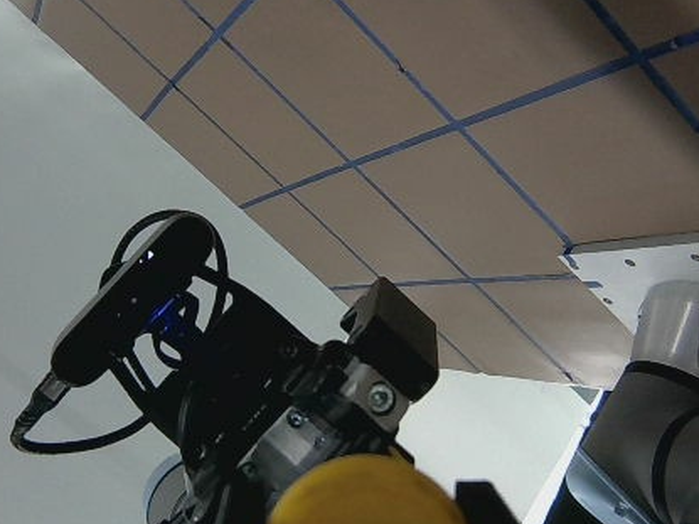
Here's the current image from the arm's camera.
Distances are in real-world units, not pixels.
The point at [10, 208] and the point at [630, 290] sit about 75.9 inches from each other.
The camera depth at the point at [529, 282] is 39.9 inches.
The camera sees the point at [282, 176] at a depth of 47.6 inches.
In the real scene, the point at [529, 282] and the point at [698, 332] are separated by 10.7 inches, point to point.
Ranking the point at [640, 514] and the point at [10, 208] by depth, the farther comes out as the point at [10, 208].
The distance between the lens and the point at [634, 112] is 25.8 inches.
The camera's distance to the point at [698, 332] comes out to 30.0 inches.
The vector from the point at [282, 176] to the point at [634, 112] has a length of 25.5 inches.
